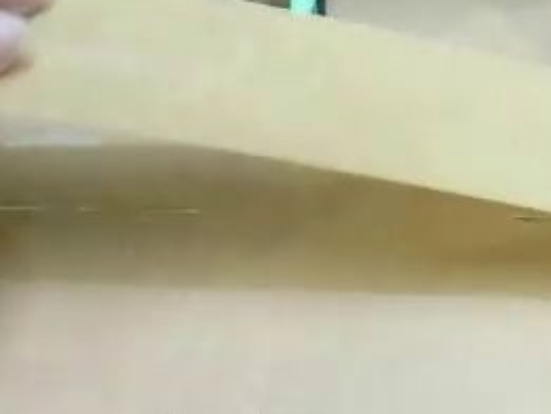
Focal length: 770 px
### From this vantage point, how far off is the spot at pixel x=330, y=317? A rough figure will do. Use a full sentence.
The spot at pixel x=330, y=317 is at a depth of 0.18m.

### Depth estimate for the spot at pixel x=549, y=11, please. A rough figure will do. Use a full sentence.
Looking through the camera, the spot at pixel x=549, y=11 is about 0.24m away.

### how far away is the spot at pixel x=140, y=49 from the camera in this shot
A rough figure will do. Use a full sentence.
The distance between the lens and the spot at pixel x=140, y=49 is 0.18m.

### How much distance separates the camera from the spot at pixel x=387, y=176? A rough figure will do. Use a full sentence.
The distance from the camera to the spot at pixel x=387, y=176 is 0.17m.

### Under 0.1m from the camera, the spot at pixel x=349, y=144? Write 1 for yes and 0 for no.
0

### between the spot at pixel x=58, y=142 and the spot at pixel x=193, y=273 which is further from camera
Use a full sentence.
Comparing how far the spot at pixel x=58, y=142 and the spot at pixel x=193, y=273 are from the camera, the farther is the spot at pixel x=58, y=142.

